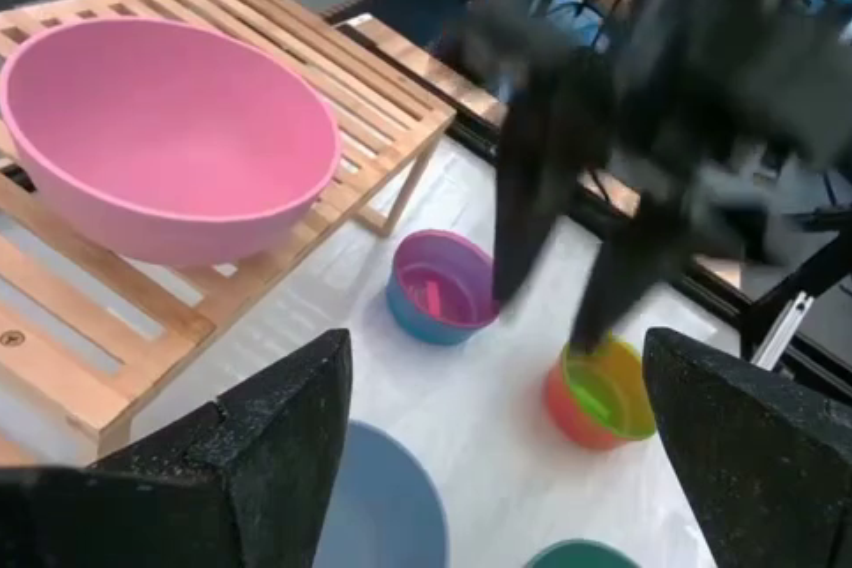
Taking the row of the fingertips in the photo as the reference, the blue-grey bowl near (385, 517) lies below it.
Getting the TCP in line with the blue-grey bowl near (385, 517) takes 6 cm left and 26 cm down.
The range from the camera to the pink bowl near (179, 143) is 33 cm.
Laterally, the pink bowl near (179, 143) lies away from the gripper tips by 17 cm left.
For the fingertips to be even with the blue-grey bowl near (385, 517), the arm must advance 23 cm.
